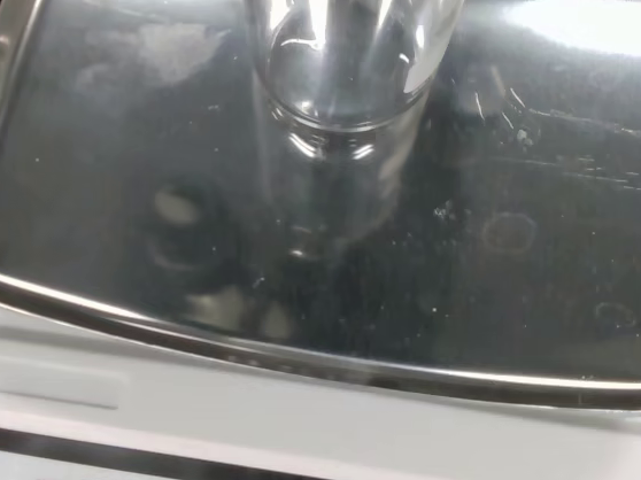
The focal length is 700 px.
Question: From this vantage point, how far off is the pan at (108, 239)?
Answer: 17 centimeters

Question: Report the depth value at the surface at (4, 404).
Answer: 17 centimeters

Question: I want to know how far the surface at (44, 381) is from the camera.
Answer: 17 centimeters

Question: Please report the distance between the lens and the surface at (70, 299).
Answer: 17 centimeters

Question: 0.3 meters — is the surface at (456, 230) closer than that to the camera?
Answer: yes

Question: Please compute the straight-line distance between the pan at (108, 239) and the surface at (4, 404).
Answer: 5 centimeters

